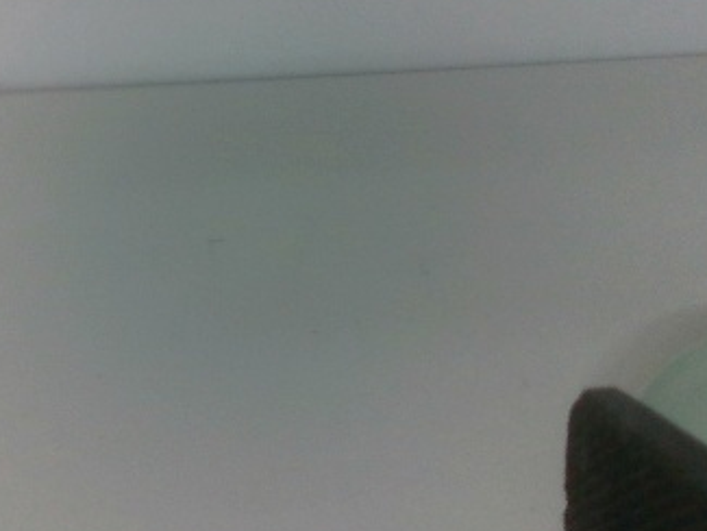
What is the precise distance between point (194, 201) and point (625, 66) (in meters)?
0.30

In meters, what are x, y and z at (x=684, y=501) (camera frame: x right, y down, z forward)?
(0.030, 0.022, 0.096)

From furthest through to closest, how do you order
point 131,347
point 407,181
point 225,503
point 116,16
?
1. point 407,181
2. point 116,16
3. point 131,347
4. point 225,503

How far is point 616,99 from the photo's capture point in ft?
2.09

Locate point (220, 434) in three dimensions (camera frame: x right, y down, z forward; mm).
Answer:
(-64, 81, 474)

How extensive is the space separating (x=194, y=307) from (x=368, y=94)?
188mm

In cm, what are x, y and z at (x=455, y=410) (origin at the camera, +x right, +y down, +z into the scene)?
(5.0, 7.1, 49.8)

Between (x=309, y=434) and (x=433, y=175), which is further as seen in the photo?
(x=433, y=175)

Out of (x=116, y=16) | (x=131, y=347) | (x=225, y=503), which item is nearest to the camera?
(x=225, y=503)

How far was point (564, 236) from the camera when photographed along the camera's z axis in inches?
22.50

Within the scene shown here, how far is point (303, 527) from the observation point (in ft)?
1.49

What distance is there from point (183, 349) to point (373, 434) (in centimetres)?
10.4

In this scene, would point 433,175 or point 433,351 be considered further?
point 433,175

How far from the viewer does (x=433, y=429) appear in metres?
0.49

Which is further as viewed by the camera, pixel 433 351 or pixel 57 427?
pixel 433 351

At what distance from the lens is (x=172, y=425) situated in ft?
1.56

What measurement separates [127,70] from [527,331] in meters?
0.28

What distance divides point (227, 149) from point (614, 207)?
0.746 ft

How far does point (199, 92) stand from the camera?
23.51 inches

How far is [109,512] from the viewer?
44.7 centimetres

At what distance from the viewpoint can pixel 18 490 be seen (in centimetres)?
44.8

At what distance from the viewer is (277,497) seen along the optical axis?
0.46m

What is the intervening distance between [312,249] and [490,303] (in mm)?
100
